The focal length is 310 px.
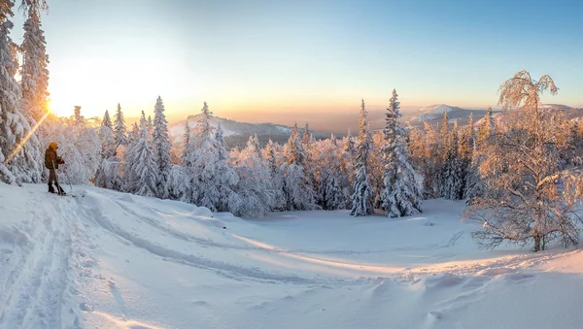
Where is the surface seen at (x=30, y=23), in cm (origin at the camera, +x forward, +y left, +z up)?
(2028, 1733, 936)

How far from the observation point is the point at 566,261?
21.8ft

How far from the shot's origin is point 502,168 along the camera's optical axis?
35.1 ft

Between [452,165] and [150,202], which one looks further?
[452,165]

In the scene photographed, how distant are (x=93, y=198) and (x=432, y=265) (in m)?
12.6

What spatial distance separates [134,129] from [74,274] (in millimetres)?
33391

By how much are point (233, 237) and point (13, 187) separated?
27.2ft

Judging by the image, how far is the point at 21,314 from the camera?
436 centimetres

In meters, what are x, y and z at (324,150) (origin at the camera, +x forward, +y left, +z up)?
(39.06, -4.17, 1.74)

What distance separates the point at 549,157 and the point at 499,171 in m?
1.40

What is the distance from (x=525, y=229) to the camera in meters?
9.93

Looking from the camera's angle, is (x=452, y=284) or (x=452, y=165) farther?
(x=452, y=165)

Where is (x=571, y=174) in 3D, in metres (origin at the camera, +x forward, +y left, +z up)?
(8.76, -8.04, -0.28)

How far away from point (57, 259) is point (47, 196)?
6.51m

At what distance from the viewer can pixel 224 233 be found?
1448 cm

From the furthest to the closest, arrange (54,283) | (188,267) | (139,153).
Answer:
(139,153) → (188,267) → (54,283)

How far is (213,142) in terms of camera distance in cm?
2764

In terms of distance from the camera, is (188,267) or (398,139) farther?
(398,139)

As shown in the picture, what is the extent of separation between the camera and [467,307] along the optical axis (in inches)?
209

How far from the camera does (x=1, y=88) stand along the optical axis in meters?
13.7

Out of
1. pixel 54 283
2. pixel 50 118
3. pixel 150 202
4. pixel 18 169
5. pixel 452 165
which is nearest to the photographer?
pixel 54 283

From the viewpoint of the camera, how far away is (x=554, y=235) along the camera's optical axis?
9867mm

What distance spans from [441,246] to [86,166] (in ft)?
78.2
